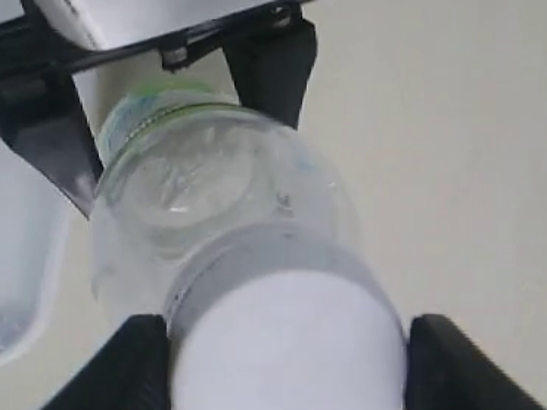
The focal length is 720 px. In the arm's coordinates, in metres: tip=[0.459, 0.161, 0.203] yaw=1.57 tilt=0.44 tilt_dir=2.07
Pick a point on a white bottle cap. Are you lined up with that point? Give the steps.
White bottle cap: at (283, 381)
Where the gripper would land: (85, 168)
Offset right in the image ≈ -0.010 m (measured in the arm's xy plane; from this camera angle, the point appears right of the landing spot)
Offset up in the image ≈ 0.009 m (measured in the arm's xy plane; from this camera angle, the point appears below the landing spot)
Image right, in the arm's axes = (cos(yaw), sin(yaw)) = (cos(1.57), sin(1.57)) = (0.001, 1.000)
Image up, in the arm's axes = (-sin(yaw), cos(yaw)) = (-1.000, 0.001)
Move = offset right × image right + offset up × image up = -0.010 × (0.001, 1.000) + 0.009 × (-1.000, 0.001) = (-0.009, -0.010) m
New position = tip + move = (0.459, 0.161) + (-0.009, -0.010) = (0.450, 0.151) m
Distance to move = √((-0.009)² + (-0.010)²) = 0.013 m
Lined up (within 0.02 m)? 0.013 < 0.02, so yes
